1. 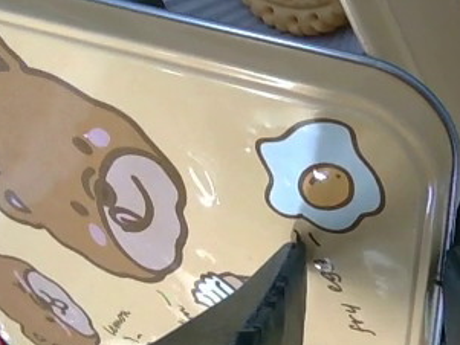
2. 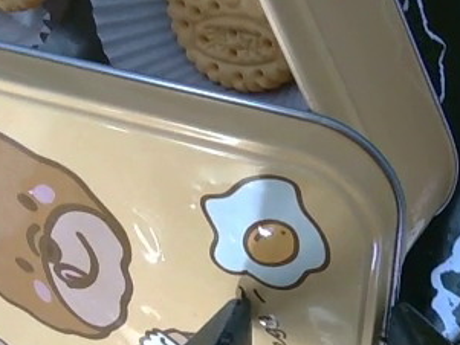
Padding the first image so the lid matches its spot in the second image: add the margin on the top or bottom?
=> top
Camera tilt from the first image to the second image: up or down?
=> up
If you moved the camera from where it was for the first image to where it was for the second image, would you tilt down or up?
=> up
